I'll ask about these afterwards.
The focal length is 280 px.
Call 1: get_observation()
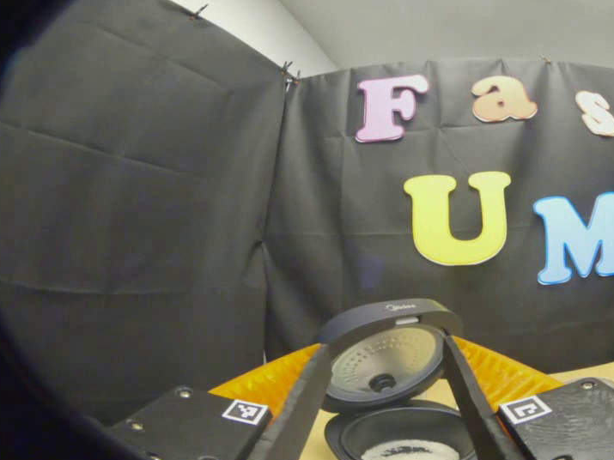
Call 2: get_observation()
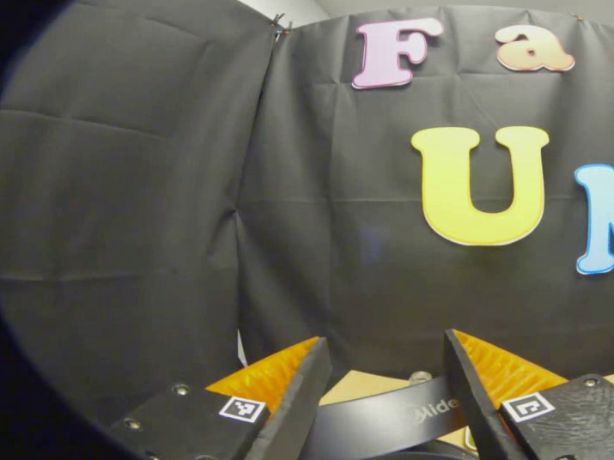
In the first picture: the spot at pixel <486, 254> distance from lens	684 mm
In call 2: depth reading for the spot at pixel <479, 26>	513 mm
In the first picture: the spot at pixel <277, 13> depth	1588 mm
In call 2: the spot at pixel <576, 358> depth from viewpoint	374 mm
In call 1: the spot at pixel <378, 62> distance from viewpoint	2413 mm
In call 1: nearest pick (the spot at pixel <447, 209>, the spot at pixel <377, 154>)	the spot at pixel <447, 209>
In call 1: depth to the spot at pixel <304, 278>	989 mm
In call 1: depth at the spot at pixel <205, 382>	751 mm
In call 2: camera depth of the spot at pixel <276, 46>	904 mm
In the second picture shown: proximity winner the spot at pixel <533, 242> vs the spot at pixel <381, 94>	the spot at pixel <533, 242>
